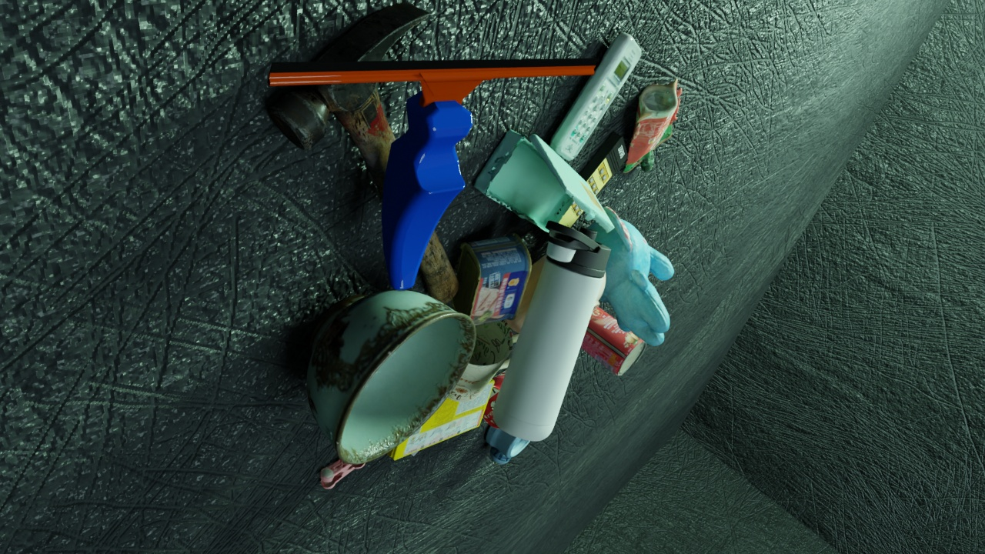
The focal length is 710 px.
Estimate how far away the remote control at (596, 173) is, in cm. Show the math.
Opposite edges: (625, 142), (558, 221)
Physical size across the line of sight ≈ 12.4 cm
Size in pixels = √((625 - 558)² + (221 - 142)²) = 104 px
Distance = focal length · physical size / size in pixels = 710 · 12.4 / 104 = 84.7 cm
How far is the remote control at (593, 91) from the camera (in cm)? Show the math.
Opposite edges: (634, 38), (559, 154)
Physical size across the line of sight ≈ 14.0 cm
Size in pixels = √((634 - 559)² + (154 - 38)²) = 138 px
Distance = focal length · physical size / size in pixels = 710 · 14.0 / 138 = 72.0 cm
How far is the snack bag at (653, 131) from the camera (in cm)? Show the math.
Opposite edges: (663, 84), (644, 170)
Physical size across the line of sight ≈ 11.1 cm
Size in pixels = √((663 - 644)² + (170 - 84)²) = 88 px
Distance = focal length · physical size / size in pixels = 710 · 11.1 / 88 = 89.6 cm
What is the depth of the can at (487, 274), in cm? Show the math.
Opposite edges: (492, 238), (492, 321)
Physical size across the line of sight ≈ 8.5 cm
Size in pixels = 321 - 238 = 83 px
Distance = focal length · physical size / size in pixels = 710 · 8.5 / 83 = 72.7 cm
